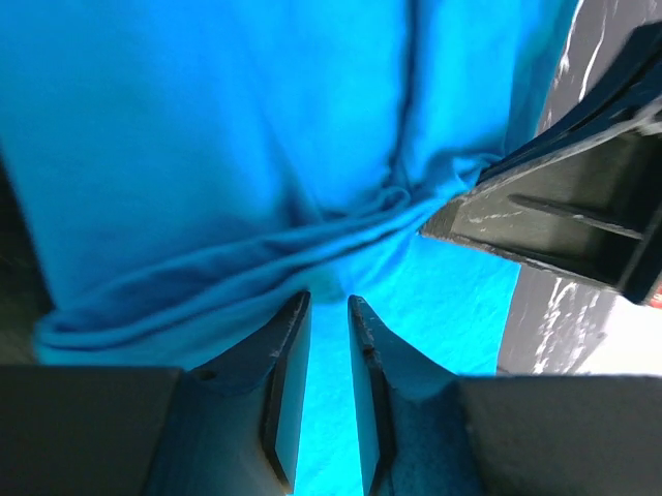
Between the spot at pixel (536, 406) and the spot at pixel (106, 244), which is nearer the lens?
The spot at pixel (536, 406).
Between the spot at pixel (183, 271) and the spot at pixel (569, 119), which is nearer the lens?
The spot at pixel (183, 271).
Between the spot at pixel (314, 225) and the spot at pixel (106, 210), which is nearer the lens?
The spot at pixel (106, 210).
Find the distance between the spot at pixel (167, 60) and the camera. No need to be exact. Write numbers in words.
Eighty-eight millimetres.
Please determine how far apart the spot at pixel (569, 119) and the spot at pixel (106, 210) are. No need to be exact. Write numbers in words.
One hundred seventy-five millimetres.
